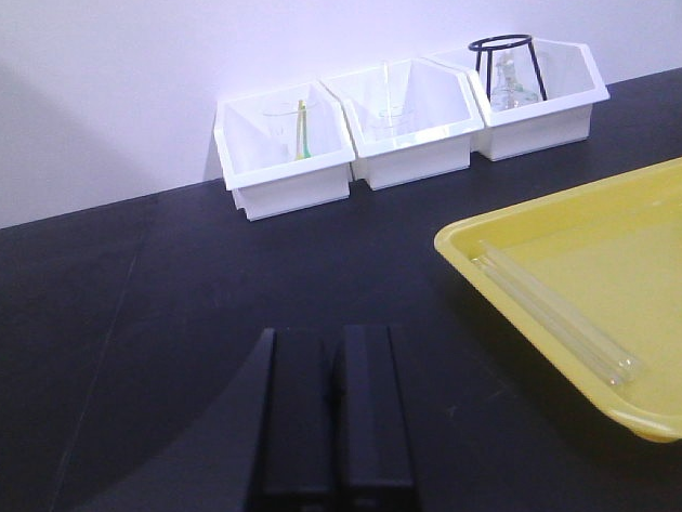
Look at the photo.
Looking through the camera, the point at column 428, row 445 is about 3.2 in away.
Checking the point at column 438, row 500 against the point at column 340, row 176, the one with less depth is the point at column 438, row 500.
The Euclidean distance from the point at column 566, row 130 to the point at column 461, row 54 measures 8.9 in.
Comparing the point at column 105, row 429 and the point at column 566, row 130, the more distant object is the point at column 566, row 130.
